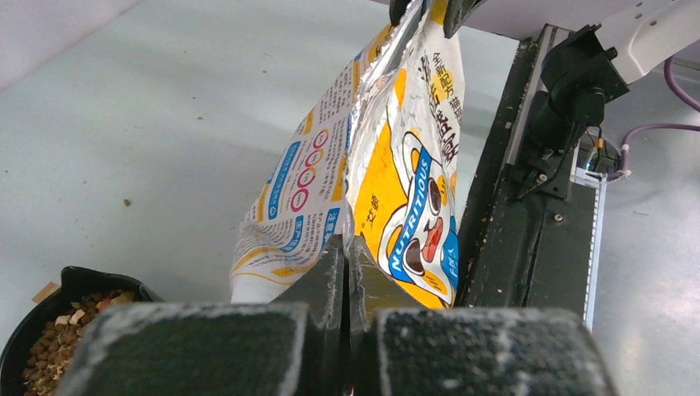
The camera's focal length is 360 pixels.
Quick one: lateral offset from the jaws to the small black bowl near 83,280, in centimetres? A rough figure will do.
left: 25 centimetres
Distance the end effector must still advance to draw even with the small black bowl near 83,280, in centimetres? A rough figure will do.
7 centimetres
